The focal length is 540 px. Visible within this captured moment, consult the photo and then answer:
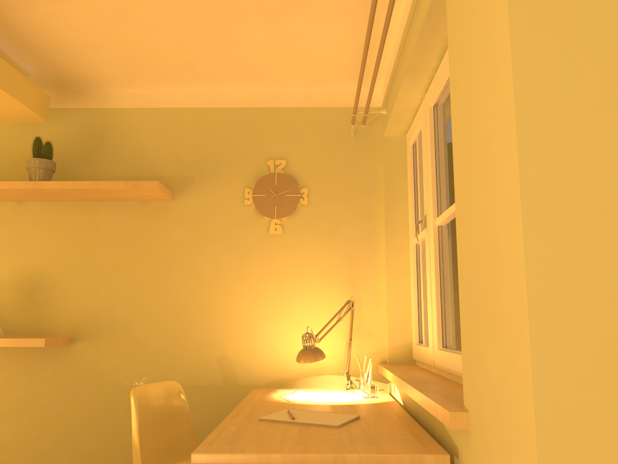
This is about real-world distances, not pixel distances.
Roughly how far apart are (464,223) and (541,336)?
18.4 inches

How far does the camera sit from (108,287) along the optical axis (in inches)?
117

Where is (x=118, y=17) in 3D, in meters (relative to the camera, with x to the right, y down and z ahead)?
(-0.85, -0.96, 2.40)

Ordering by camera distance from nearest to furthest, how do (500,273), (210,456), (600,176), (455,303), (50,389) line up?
(600,176) < (500,273) < (210,456) < (455,303) < (50,389)

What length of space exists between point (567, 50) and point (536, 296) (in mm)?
482

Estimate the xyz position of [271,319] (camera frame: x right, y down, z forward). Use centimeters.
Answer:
(-20, 48, 293)

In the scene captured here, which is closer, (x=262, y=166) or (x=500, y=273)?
(x=500, y=273)

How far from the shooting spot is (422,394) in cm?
167

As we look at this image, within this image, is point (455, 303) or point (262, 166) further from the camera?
point (262, 166)

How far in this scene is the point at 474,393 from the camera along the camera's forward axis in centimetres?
128

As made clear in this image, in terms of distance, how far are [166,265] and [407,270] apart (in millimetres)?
1338

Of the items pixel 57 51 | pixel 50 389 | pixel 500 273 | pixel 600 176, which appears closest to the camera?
pixel 600 176

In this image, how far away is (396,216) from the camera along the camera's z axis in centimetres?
297

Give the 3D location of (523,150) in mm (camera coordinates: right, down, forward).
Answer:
(402, -152, 1004)

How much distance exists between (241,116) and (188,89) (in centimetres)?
35

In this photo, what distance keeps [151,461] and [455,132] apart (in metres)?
1.82

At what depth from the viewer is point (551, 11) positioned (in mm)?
1049

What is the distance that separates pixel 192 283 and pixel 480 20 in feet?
7.13

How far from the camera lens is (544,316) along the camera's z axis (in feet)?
3.12

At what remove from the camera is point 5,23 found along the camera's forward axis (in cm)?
245

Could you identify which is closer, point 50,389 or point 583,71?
point 583,71

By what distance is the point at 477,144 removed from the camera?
126 centimetres

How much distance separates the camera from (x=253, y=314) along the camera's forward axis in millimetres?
2940
